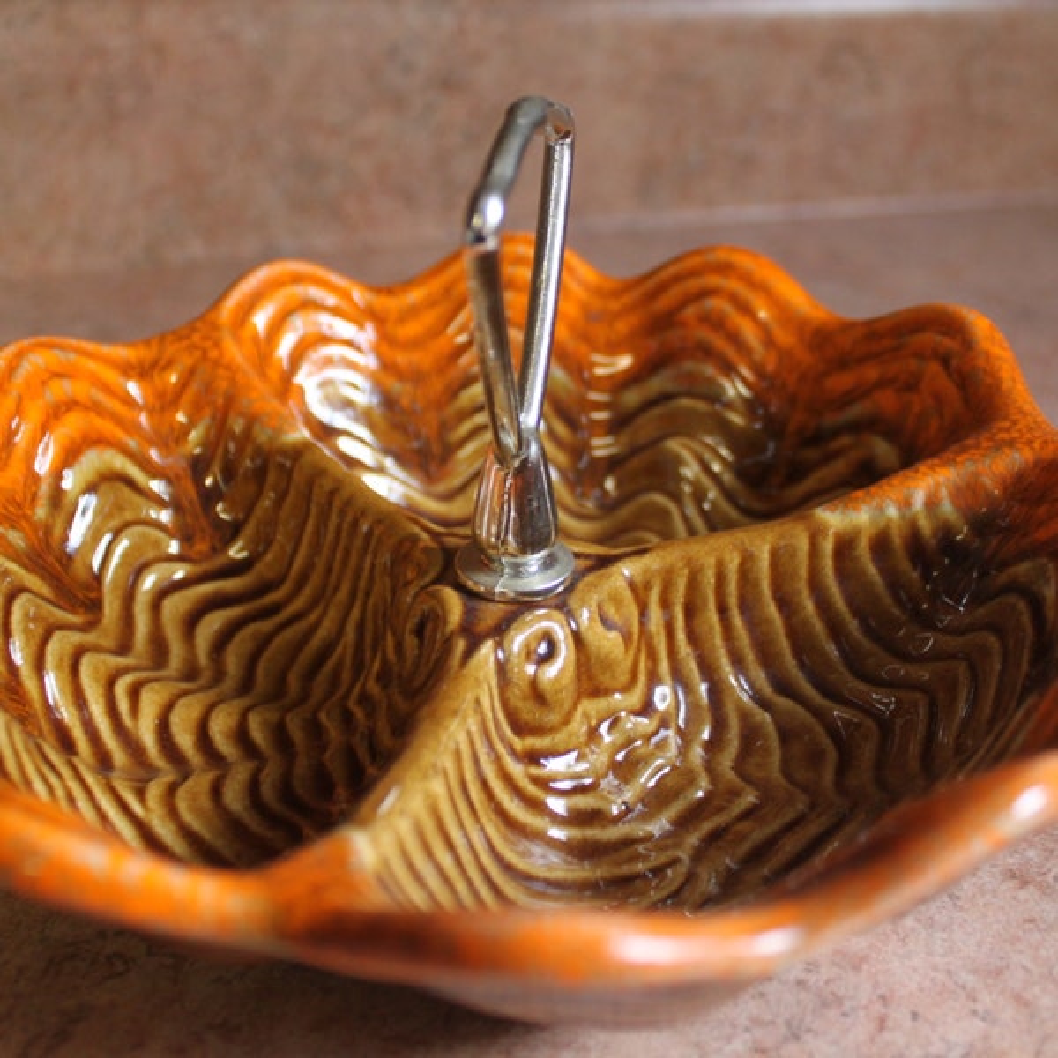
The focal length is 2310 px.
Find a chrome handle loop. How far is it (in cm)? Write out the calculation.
Pixel: (517, 402)
Edge pixels: (510, 596), (524, 99)
Apparent size = sqrt((524 - 510)**2 + (596 - 99)**2) = 497 px
Physical size ~ 9.8 cm
Distance from the camera = focal length * physical size / apparent size = 2310 * 9.8 / 497 = 45.5 cm
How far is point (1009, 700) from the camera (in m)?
0.44
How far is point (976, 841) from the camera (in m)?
0.36
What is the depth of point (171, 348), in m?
0.51
